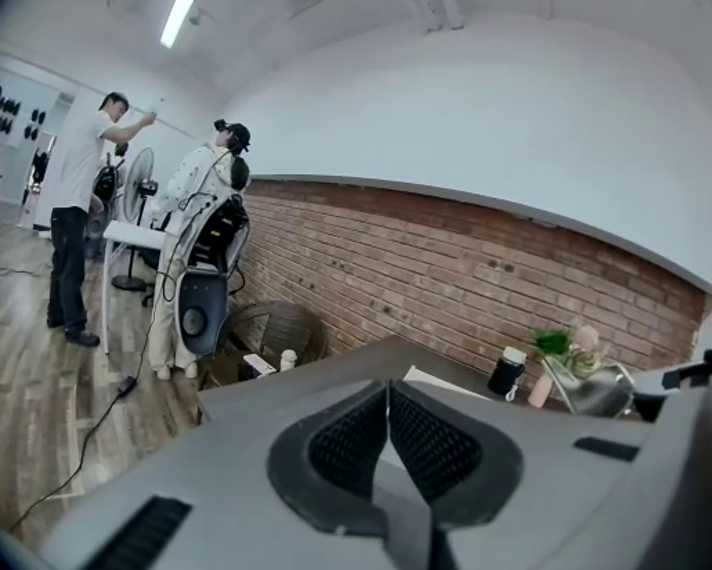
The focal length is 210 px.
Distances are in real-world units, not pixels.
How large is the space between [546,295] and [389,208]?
2.679 feet

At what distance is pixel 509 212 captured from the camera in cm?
68.1

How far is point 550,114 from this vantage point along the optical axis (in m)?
0.484

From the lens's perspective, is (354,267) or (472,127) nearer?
(472,127)

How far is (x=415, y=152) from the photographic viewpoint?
816mm

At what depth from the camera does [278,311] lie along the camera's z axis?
111.8cm

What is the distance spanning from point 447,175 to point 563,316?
0.735 meters

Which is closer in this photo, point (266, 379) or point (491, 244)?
point (266, 379)

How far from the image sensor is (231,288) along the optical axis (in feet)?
5.830

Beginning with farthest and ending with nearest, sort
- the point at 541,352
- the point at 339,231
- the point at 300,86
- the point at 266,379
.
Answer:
1. the point at 300,86
2. the point at 339,231
3. the point at 541,352
4. the point at 266,379

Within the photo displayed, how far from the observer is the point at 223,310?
1.086 metres

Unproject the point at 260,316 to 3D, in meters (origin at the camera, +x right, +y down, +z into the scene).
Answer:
(-0.520, 0.171, 1.103)

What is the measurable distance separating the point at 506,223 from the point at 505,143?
1.108 ft

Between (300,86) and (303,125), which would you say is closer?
(303,125)

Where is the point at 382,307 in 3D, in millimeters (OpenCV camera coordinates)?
(123, 109, 979)

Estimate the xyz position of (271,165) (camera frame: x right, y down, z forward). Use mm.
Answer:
(-671, -908, 1437)

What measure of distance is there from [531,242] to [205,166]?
152.0 cm

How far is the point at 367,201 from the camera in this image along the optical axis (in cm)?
108.0

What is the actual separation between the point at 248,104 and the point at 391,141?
2.577 m

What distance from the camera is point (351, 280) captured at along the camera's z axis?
1086mm

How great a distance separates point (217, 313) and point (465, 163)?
1.424 m

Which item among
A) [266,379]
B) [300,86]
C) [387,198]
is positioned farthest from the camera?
[300,86]

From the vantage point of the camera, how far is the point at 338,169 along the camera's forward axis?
1.052m
